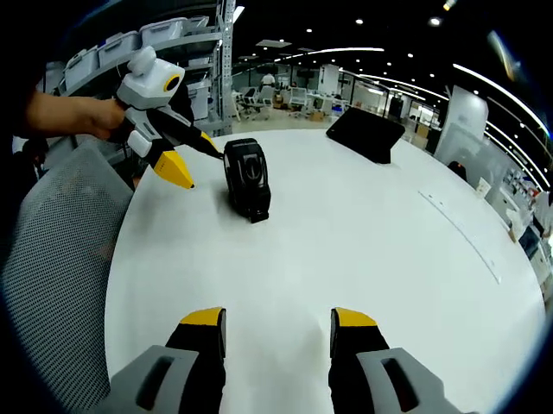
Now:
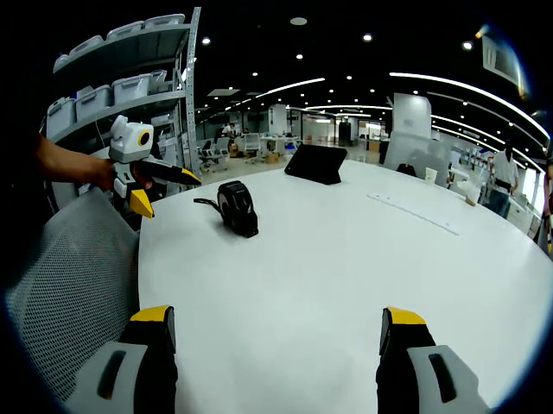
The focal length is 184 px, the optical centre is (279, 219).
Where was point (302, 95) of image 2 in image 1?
[358, 61]
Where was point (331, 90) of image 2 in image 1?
[389, 64]
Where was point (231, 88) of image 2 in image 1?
[282, 40]
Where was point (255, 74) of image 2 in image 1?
[309, 31]
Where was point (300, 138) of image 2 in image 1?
[349, 102]
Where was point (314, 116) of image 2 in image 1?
[367, 84]
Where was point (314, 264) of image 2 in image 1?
[330, 293]
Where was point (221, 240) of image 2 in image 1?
[217, 217]
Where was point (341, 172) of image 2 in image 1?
[393, 153]
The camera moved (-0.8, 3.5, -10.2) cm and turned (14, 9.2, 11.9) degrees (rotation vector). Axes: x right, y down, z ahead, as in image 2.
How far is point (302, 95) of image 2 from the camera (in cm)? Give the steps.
Same point in image 1: (358, 61)
Lens distortion: too large to triangulate
Depth ≈ 469.8 cm
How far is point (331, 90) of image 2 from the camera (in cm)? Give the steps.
Same point in image 1: (389, 64)
Lens distortion: too large to triangulate
Depth ≈ 443.7 cm
